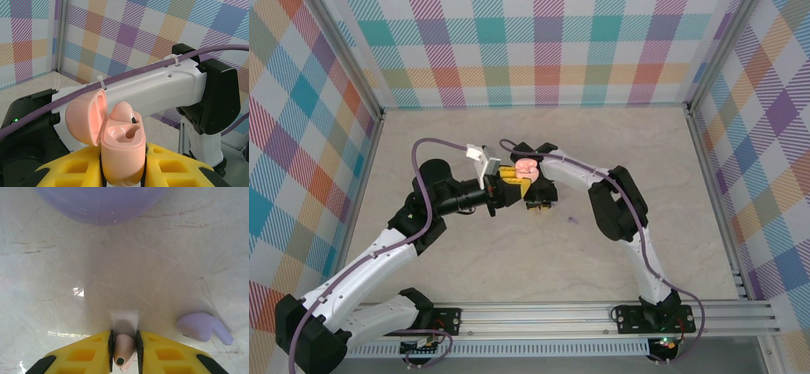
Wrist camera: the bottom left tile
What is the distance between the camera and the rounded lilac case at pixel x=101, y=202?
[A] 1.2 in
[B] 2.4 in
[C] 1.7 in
[B]
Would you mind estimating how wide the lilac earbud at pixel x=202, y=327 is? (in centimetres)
1.3 cm.
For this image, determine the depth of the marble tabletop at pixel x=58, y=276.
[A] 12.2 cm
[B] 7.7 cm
[B]
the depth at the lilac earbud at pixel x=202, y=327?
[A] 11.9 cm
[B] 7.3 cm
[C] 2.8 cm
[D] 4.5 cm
[B]
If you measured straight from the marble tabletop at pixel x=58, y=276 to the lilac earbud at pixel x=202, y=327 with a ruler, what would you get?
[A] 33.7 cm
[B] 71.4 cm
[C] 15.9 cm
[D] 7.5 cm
[D]
